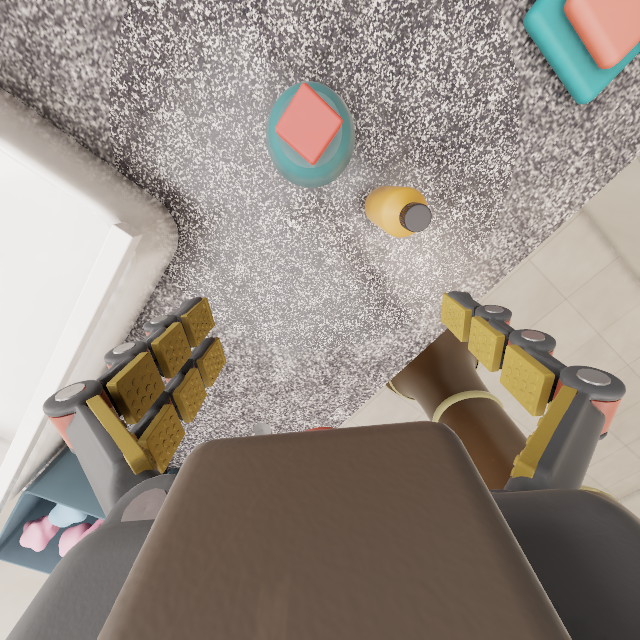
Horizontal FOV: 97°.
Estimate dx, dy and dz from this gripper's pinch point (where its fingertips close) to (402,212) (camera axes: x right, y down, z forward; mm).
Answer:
(75, -102, 104)

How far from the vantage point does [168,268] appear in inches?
17.53

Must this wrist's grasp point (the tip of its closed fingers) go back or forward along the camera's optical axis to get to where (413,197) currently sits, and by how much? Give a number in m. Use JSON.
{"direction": "forward", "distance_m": 0.121}

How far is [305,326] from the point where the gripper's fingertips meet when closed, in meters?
0.325

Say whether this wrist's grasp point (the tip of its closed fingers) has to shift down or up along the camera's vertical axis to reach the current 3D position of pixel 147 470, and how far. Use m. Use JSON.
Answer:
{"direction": "down", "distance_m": 0.035}

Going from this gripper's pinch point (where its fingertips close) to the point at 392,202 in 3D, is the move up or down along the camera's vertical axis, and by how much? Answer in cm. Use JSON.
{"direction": "up", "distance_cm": 12.1}

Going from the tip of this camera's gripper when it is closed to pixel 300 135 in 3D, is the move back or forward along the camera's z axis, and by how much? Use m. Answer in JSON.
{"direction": "forward", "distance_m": 0.113}

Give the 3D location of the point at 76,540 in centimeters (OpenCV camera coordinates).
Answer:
(-49.4, 44.8, 57.8)

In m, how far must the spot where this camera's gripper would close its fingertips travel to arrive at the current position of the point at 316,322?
0.321

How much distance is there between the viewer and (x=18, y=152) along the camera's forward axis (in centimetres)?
27.3

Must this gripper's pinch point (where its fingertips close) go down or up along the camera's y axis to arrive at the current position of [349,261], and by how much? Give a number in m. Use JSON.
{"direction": "up", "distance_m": 0.090}

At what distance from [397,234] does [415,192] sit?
44 mm

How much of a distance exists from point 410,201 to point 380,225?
4.5cm

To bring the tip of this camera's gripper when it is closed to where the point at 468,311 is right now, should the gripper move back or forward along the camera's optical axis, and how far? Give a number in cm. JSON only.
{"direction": "back", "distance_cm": 3.1}

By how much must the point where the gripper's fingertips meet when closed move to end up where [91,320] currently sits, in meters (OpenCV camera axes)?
(-0.252, 0.001, 0.139)

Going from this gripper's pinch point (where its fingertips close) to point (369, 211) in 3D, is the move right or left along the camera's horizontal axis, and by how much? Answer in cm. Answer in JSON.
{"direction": "right", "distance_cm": 6.0}

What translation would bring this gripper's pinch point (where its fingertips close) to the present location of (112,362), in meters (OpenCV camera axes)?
(-0.081, 0.017, -0.063)

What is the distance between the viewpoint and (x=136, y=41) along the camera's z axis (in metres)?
0.329

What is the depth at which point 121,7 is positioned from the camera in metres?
0.316

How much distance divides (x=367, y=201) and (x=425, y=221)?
143mm
